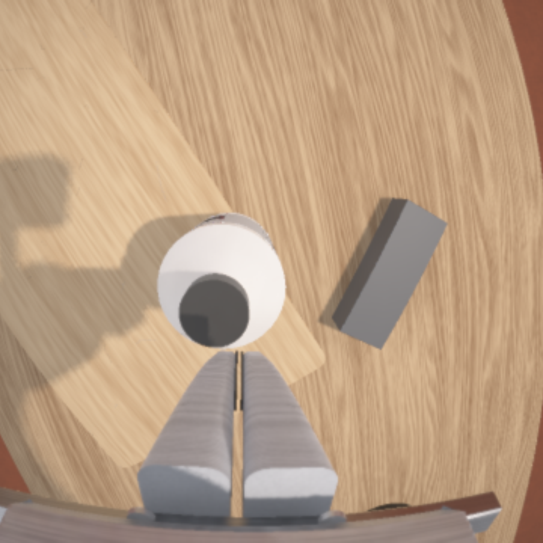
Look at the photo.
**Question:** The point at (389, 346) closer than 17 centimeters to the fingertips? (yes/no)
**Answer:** no

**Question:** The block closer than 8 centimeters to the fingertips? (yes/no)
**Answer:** no

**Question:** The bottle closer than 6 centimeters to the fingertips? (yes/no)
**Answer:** yes

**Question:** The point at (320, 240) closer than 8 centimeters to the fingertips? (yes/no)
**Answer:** no

